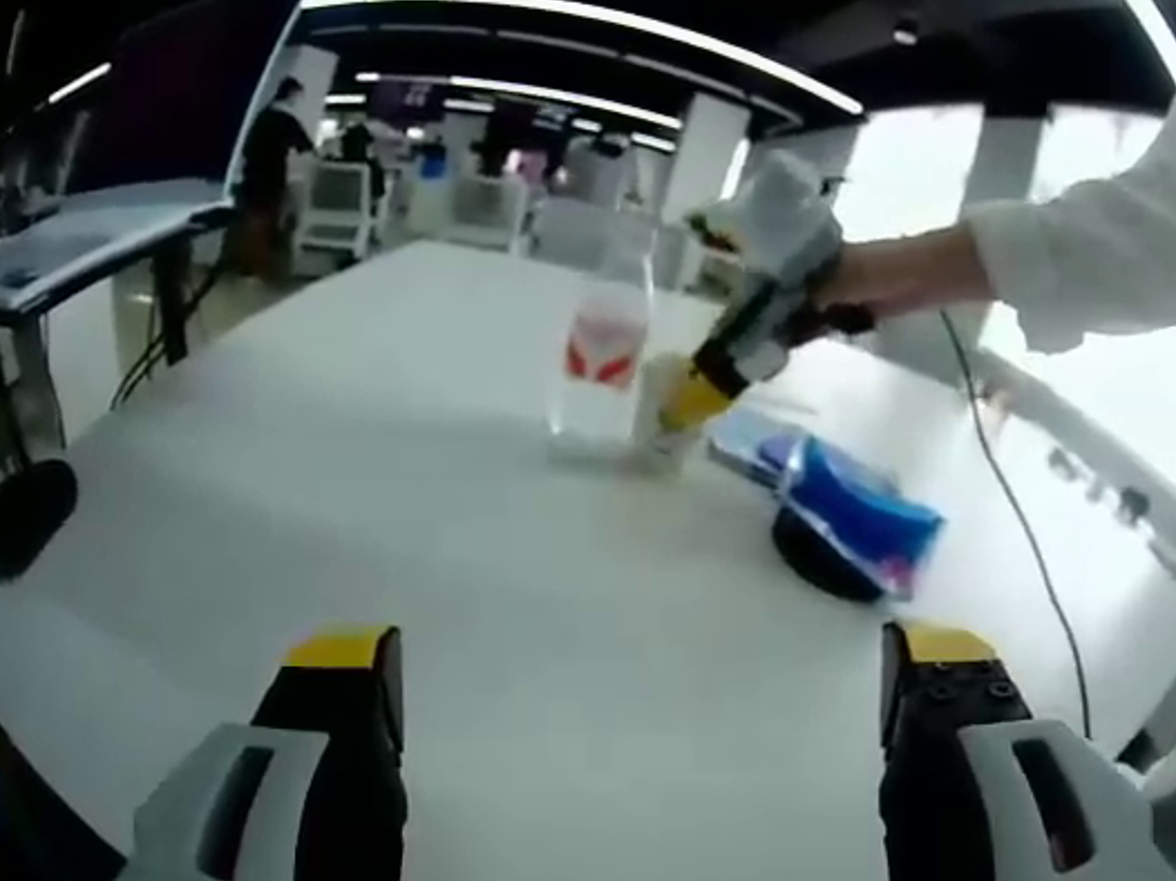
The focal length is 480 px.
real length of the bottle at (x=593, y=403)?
About 0.180 metres
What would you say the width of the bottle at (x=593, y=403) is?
About 0.051 metres
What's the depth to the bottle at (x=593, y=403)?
About 0.343 metres
